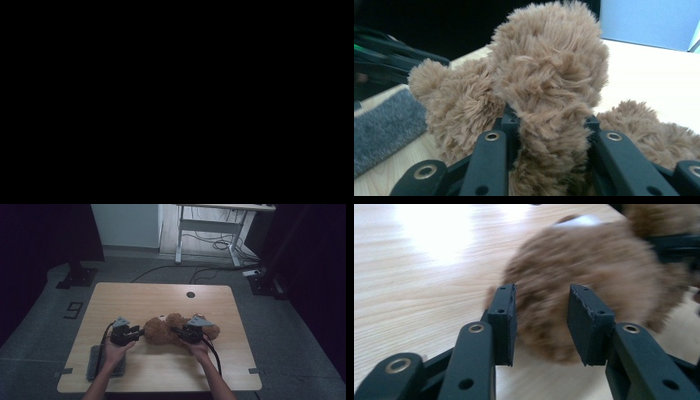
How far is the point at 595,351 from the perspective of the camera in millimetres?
82

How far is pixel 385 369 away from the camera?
57 mm

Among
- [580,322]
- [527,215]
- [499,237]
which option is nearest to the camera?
[580,322]

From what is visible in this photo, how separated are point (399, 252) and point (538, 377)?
229 mm

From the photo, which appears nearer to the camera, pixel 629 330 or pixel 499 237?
pixel 629 330

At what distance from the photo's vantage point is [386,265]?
0.225m

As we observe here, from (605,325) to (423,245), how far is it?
26.5cm

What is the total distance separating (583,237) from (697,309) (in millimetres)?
323

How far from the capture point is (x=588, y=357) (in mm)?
83

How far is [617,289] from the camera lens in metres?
0.128

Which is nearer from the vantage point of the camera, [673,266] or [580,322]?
[580,322]

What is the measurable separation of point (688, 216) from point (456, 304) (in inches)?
9.41

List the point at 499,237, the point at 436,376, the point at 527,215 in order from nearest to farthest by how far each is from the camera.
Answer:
the point at 436,376, the point at 499,237, the point at 527,215

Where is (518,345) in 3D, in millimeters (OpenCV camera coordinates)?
(-9, 47, 202)

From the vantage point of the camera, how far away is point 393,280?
0.214m

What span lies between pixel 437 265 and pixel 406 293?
0.054m

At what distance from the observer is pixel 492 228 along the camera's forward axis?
32.3cm

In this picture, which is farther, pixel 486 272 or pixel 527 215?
pixel 527 215

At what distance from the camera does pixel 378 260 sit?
0.225 m

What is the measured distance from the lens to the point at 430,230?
11.02 inches

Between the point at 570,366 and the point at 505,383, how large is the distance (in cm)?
7.3

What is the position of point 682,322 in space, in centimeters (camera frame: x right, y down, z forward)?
(24.9, 3.3, 29.2)

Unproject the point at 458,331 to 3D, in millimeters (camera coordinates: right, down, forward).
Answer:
(-71, 31, 196)
